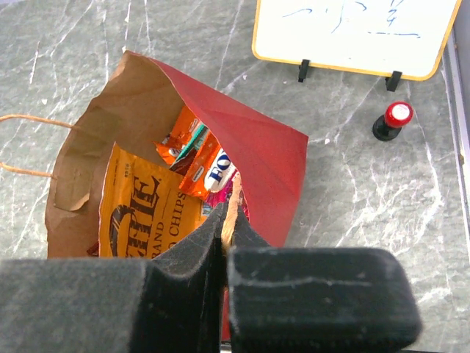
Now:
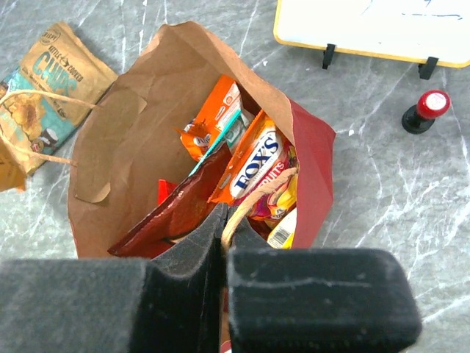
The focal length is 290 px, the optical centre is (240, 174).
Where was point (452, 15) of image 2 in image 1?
[411, 33]
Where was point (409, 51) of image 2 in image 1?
[376, 65]
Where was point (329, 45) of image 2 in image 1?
[304, 60]
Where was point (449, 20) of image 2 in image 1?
[409, 38]
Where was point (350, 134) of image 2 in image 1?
[326, 142]
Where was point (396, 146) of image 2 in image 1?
[368, 153]
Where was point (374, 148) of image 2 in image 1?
[348, 155]
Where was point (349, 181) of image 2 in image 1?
[326, 186]
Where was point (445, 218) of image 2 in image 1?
[414, 217]
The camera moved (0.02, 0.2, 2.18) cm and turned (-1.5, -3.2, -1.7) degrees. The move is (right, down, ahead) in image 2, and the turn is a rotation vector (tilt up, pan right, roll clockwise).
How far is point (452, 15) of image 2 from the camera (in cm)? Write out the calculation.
Same point in image 1: (411, 33)
Lens distortion: small
With the camera's turn undone = (411, 33) rotated by (1.5, 3.2, 1.7) degrees = (441, 24)
Shift in x = 441 − 452 = -11 px
Pixels from centre = 441 − 240 = 201 px
Depth = (focal length × move right − pixels from centre × move ahead) ÷ shift = (290 × 0.02 − 201 × 2.18) ÷ (-11) = (5.8 − 438.18) ÷ (-11) = -432.38 ÷ (-11) = 39.3 cm
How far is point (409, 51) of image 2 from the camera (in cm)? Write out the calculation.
Same point in image 1: (376, 65)
Lens distortion: small
With the camera's turn undone = (376, 65) rotated by (1.5, 3.2, 1.7) degrees = (401, 57)
Shift in x = 401 − 409 = -8 px, too small to triangulate
Depth ≈ 42.5 cm
